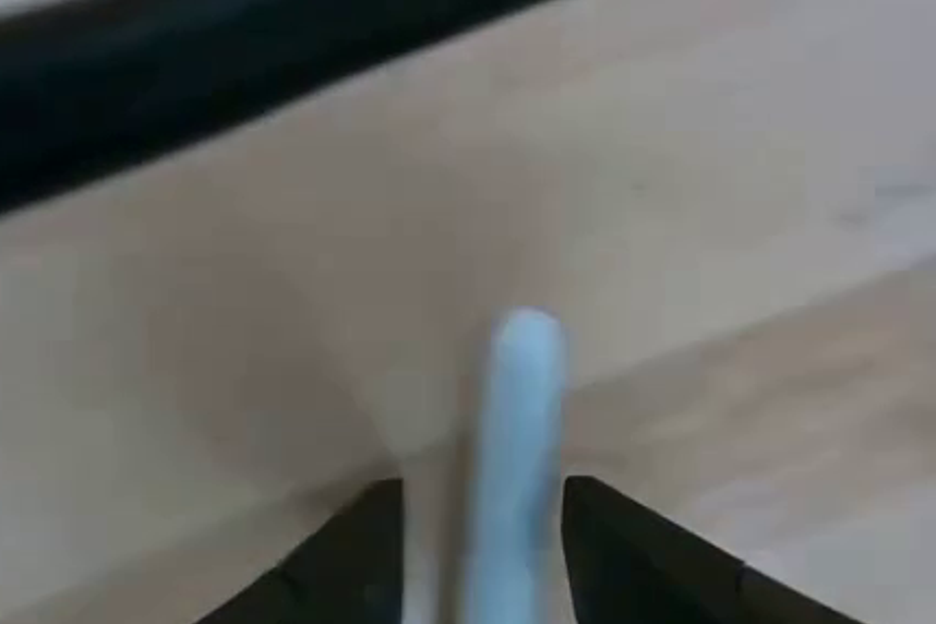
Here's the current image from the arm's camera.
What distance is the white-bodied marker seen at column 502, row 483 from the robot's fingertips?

The Euclidean distance from the gripper fingertips to the white-bodied marker seen at column 502, row 483 is 5 mm.

